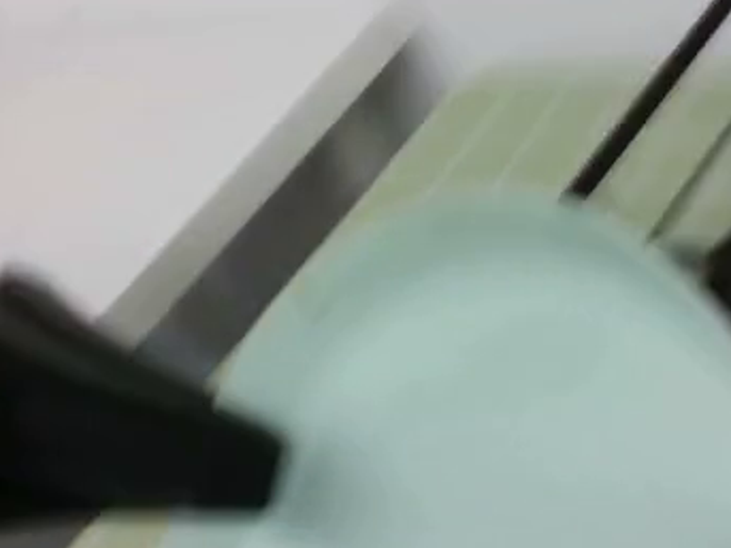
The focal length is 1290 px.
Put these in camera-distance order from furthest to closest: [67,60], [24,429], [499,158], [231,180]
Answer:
1. [67,60]
2. [231,180]
3. [499,158]
4. [24,429]

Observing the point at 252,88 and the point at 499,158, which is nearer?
the point at 499,158

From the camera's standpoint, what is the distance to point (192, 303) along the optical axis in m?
0.879

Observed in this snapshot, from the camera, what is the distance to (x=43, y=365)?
0.256m

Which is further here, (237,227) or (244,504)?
(237,227)

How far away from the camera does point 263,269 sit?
92.1 cm

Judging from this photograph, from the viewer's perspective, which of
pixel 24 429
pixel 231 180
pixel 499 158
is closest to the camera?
pixel 24 429

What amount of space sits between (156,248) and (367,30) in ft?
0.735

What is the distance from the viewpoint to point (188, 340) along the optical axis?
884 millimetres

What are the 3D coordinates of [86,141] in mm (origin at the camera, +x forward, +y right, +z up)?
(1006, -213, 100)

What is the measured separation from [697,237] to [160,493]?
0.404 m

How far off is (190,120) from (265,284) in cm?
13.2

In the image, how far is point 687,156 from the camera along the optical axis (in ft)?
2.153

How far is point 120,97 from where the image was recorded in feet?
3.389

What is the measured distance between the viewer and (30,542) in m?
0.699

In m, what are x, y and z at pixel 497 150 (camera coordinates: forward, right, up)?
(0.740, 0.075, 0.070)

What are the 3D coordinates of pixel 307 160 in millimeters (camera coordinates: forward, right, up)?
(925, -41, 80)

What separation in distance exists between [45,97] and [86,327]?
86.0cm

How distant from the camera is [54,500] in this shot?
0.262 meters

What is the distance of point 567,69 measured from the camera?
2.499ft

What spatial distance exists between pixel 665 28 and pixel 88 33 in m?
0.585
